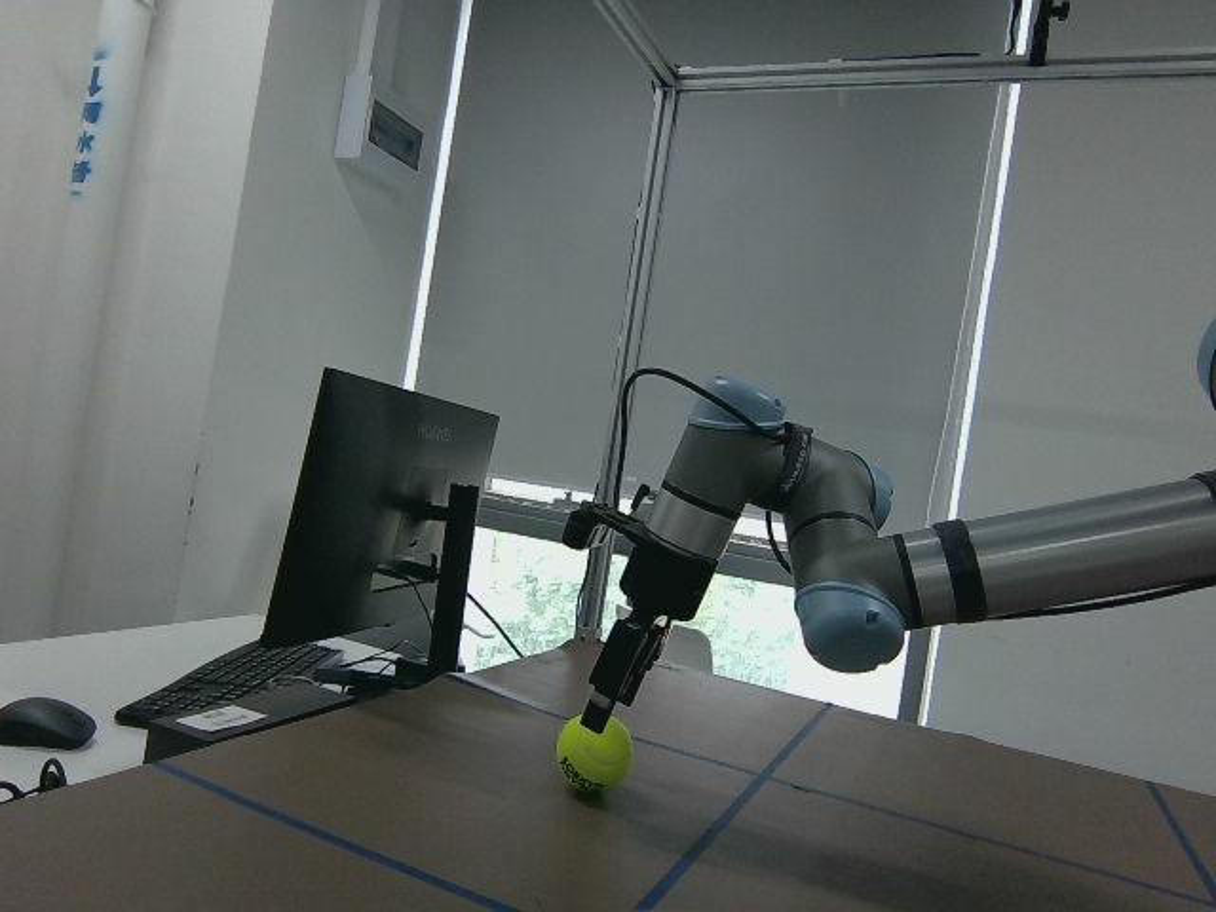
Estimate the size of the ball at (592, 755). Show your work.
Actual size ≈ 6.6 cm
Edge pixels: (555, 755), (631, 755)
Apparent size = 631 - 555 = 76 px
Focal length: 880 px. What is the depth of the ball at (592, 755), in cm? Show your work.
Distance = focal length × actual size / apparent size = 880 × 6.6 / 76 = 76.4 cm
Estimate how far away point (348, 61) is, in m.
2.36
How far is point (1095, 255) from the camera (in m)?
2.12
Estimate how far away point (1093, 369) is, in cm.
211.4
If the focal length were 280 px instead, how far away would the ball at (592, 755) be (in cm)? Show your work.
Distance = focal length × actual size / apparent size = 280 × 6.6 / 76 = 24.3 cm
